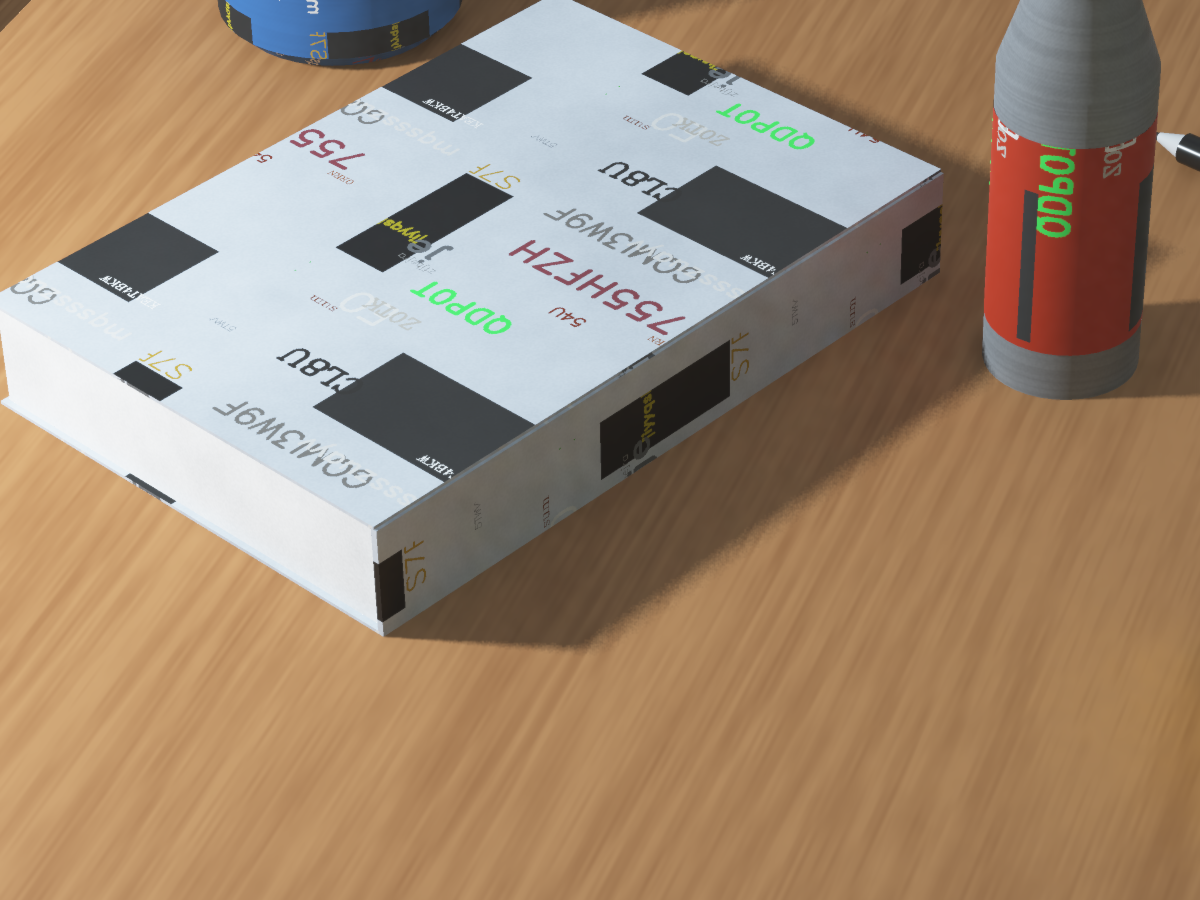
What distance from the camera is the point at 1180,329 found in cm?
108.6

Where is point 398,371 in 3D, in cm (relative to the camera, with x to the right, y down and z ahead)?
(-5.3, -2.1, 101.6)

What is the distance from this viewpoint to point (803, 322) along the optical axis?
1.068 meters

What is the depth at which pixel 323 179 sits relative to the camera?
3.587 ft

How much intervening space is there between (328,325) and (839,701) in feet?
0.595

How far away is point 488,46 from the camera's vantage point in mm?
1152

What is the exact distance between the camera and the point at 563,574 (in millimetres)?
1001

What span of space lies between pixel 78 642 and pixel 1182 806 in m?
0.283

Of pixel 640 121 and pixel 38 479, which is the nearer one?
pixel 38 479

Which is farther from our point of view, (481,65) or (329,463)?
(481,65)

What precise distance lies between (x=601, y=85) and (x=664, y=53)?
2.6cm

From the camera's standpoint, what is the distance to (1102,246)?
103.0cm

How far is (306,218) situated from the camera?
107.7 centimetres

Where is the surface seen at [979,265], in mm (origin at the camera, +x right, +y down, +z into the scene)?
(110, -54, 1114)

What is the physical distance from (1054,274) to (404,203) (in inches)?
7.31

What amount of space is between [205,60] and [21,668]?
0.992 ft

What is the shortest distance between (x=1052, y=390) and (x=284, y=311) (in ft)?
0.697

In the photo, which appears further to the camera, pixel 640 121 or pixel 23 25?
pixel 23 25

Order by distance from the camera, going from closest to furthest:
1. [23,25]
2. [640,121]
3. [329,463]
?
[329,463] < [640,121] < [23,25]

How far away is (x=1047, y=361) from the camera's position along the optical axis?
105.3 centimetres

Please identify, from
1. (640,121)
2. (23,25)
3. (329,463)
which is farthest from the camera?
(23,25)

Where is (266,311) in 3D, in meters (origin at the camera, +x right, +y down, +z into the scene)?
(-0.091, -0.038, 1.040)

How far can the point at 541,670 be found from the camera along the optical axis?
3.183 ft
